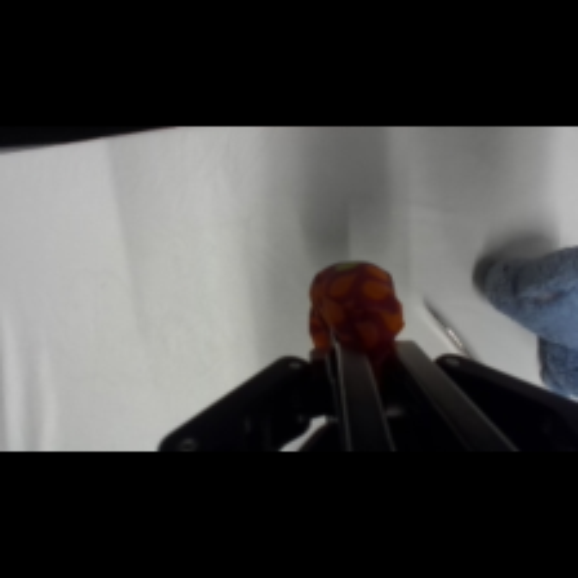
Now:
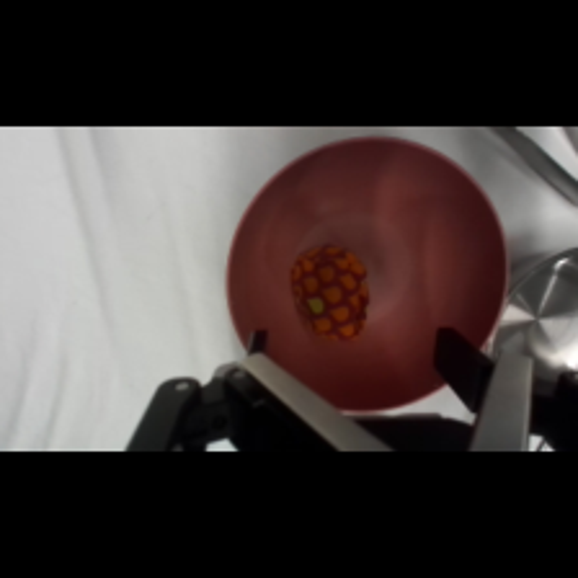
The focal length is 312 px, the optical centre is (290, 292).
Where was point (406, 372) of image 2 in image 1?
out of view
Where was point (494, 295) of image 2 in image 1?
out of view
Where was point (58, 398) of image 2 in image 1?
out of view
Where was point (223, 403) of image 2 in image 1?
on the gripper
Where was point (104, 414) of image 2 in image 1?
out of view
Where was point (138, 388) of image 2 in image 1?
out of view
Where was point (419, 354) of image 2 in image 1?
out of view
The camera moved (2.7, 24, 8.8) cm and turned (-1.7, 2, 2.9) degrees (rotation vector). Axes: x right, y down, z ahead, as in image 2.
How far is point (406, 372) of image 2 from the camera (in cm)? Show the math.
Same point in image 1: out of view, so can't triangulate
Depth by eye ≈ 23.5 cm
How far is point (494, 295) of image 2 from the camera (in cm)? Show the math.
Same point in image 1: out of view, so can't triangulate
Depth by eye ≈ 20.4 cm
